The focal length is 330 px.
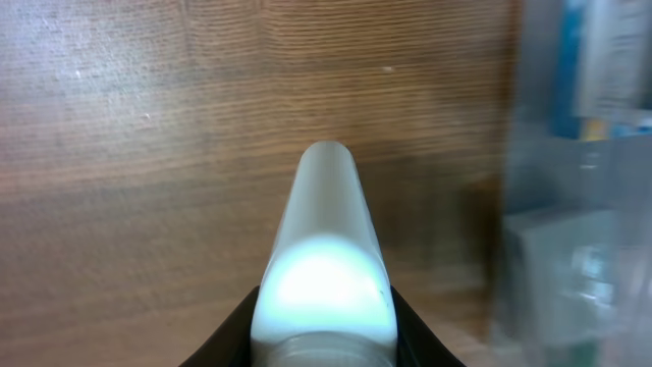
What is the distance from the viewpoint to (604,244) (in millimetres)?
188

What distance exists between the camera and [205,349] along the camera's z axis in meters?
0.06

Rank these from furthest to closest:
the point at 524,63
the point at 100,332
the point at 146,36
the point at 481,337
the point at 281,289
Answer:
the point at 481,337, the point at 100,332, the point at 524,63, the point at 146,36, the point at 281,289

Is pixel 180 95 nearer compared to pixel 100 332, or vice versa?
pixel 180 95

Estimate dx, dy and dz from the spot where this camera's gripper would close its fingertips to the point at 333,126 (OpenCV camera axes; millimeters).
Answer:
(5, -66, 90)

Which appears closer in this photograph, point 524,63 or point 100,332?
point 524,63

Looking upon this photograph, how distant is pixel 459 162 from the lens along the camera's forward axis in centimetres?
20.0

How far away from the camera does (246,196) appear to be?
192 mm

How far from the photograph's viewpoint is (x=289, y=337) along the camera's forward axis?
63 millimetres

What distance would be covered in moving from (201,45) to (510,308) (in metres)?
0.26

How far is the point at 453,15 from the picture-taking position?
175mm

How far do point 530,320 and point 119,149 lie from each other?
0.871ft

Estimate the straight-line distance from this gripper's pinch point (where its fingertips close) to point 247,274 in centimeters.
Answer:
12.4

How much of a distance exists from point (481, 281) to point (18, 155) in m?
0.29

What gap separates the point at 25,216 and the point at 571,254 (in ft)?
1.01

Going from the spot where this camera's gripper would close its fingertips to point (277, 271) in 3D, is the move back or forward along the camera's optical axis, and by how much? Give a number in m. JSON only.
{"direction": "back", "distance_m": 0.031}

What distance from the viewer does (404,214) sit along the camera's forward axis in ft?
0.68

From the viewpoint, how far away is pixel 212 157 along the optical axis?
0.18 metres

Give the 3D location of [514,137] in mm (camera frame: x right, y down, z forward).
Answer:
(114, -29, 199)

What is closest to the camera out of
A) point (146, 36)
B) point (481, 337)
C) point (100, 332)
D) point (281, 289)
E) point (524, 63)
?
point (281, 289)

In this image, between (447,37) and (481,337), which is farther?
(481,337)

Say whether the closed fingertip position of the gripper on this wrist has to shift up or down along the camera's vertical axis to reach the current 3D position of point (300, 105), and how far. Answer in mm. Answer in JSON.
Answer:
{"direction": "up", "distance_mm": 77}

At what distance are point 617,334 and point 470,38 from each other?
0.26 meters

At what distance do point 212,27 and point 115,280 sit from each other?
0.16 m

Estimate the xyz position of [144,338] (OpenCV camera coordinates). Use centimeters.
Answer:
(-11.8, 10.0, 21.2)

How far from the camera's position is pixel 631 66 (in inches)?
4.88

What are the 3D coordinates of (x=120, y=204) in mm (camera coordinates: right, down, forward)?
(-116, 11, 185)
